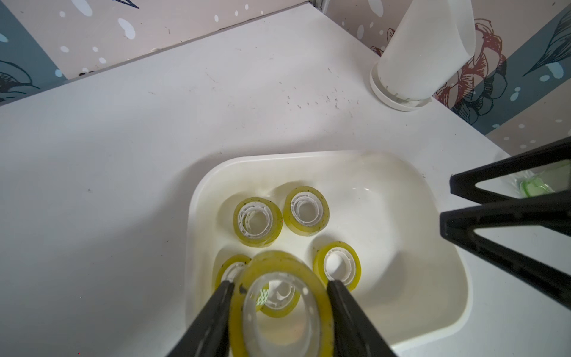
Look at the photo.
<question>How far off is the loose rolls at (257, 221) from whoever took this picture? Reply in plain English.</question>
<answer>The estimated depth of the loose rolls at (257, 221) from the camera is 21.2 cm.</answer>
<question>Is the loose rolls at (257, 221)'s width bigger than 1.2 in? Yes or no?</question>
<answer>Yes.</answer>
